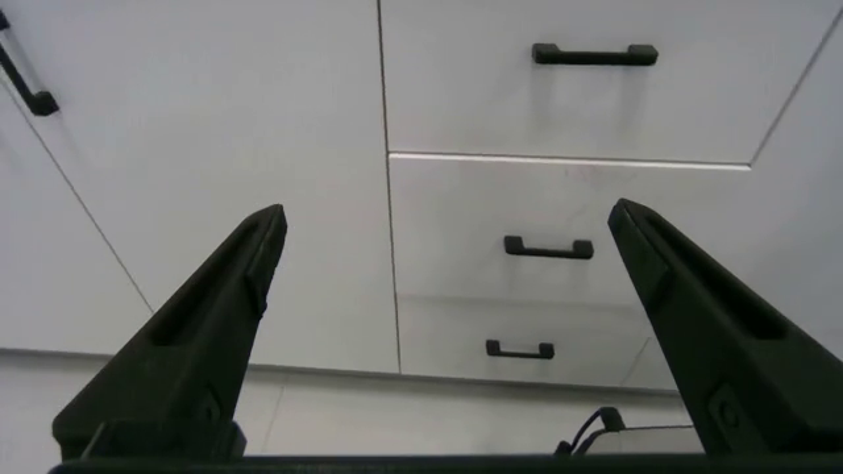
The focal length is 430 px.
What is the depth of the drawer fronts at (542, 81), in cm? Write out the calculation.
Physical size ≈ 36.1 cm
Opposite edges: (390, 81), (793, 81)
Size in the image = 793 - 390 = 403 px
Depth = focal length × physical size / size in the image = 430 × 36.1 / 403 = 38.5 cm
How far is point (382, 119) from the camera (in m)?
0.42
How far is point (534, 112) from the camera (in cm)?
40.9
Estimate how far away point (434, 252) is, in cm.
51.9
